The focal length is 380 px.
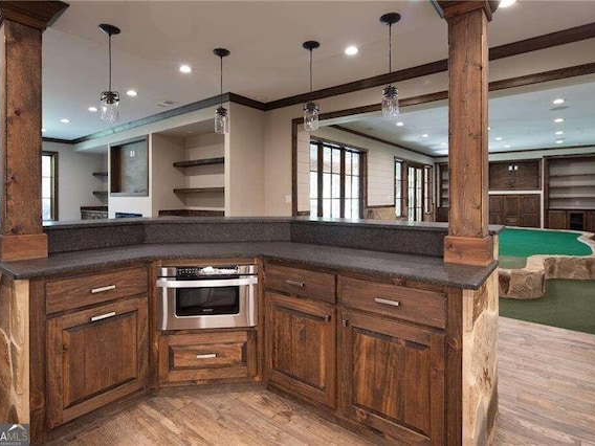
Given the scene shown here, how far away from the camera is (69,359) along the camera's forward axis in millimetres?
1988

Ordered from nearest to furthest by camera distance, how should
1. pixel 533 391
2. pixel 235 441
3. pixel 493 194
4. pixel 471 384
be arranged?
pixel 471 384
pixel 235 441
pixel 533 391
pixel 493 194

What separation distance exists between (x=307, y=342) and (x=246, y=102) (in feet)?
13.1

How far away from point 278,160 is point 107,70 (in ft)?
7.85

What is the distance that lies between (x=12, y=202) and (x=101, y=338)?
942 millimetres

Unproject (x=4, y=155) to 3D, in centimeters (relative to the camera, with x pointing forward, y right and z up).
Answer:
(215, -167, 39)

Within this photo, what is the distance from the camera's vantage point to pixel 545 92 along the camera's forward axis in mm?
5398

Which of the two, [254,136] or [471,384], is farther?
[254,136]

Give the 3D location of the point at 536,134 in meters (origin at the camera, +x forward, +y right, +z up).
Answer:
(8.85, 5.64, 2.08)

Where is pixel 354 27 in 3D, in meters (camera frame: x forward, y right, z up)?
(2.79, 0.42, 1.45)

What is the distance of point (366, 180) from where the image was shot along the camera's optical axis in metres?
8.25

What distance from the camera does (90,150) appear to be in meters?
9.25

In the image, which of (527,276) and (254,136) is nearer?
(527,276)

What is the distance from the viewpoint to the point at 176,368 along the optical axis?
2.43m

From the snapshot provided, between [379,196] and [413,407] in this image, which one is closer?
[413,407]

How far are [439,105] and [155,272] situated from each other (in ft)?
11.6

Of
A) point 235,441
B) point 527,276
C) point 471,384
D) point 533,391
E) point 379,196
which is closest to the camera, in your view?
point 471,384

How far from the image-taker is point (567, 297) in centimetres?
478

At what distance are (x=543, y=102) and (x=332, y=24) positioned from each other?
4.81 m

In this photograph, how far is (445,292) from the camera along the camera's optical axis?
171cm

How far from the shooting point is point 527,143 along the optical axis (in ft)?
33.7

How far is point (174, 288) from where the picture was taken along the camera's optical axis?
7.79 feet

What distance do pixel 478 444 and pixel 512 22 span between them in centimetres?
311
